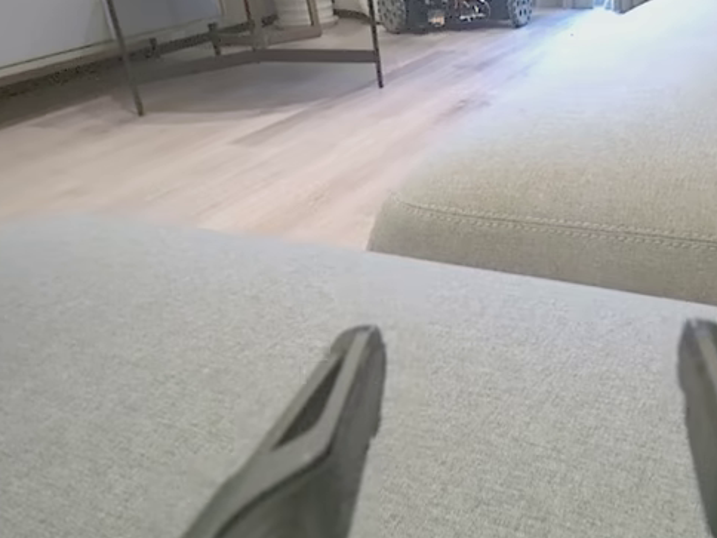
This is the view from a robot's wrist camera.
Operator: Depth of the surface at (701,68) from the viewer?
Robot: ~74.7 cm
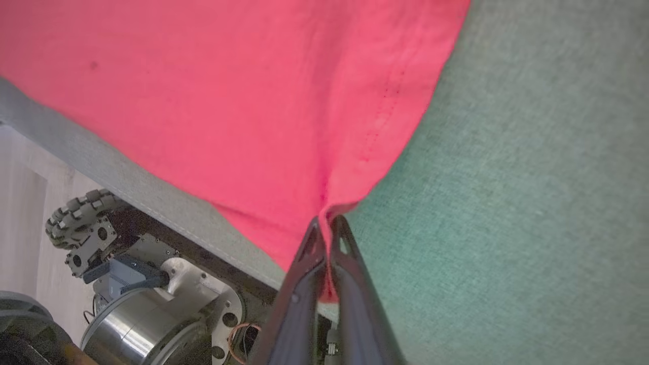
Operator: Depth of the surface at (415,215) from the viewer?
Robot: ~12.2 cm
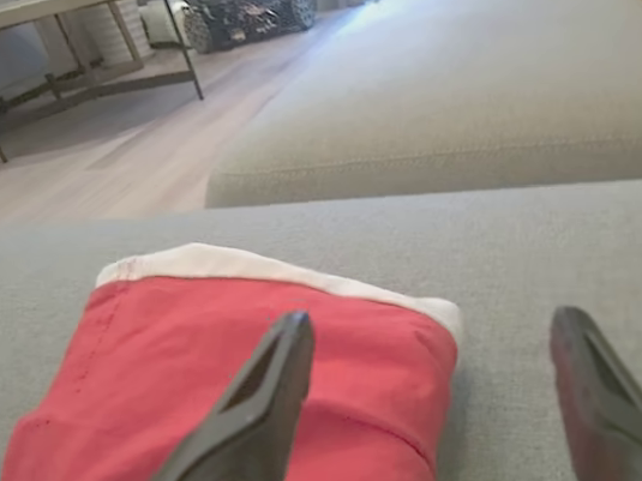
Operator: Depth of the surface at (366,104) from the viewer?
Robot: ~65.4 cm
